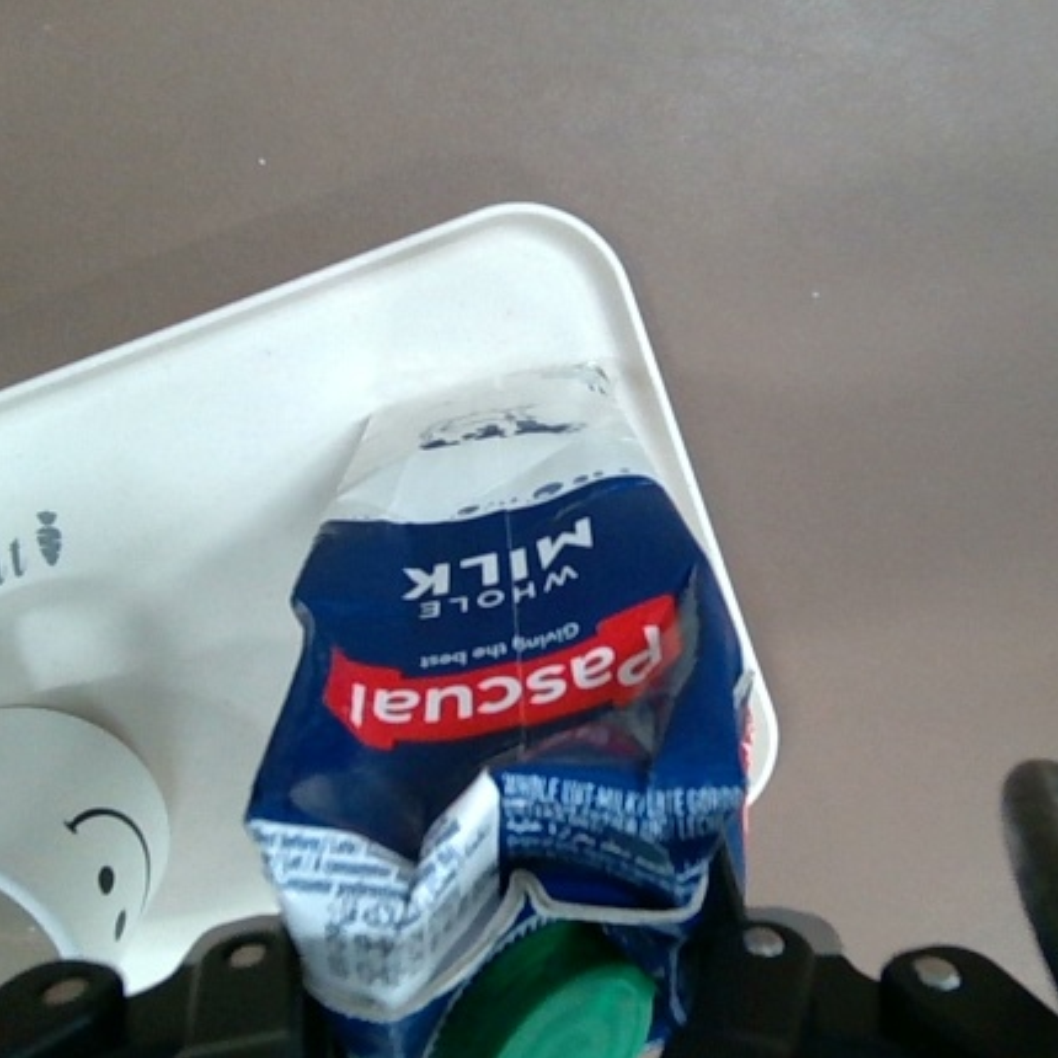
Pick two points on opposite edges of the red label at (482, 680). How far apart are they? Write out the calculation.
Physical span: about 5.0 cm
Edges: (327, 707), (681, 647)
Span in the image = sqrt((681 - 327)^2 + (707 - 647)^2) = 359 px
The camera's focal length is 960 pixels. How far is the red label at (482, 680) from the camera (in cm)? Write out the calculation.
Distance from the camera = focal length * physical span / span in the image = 960 * 5.0 / 359 = 13.4 cm
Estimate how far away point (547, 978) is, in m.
0.113
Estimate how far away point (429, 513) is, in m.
0.175
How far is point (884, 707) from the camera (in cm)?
34.5
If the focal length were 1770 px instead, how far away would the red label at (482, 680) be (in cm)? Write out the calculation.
Distance from the camera = focal length * physical span / span in the image = 1770 * 5.0 / 359 = 24.7 cm
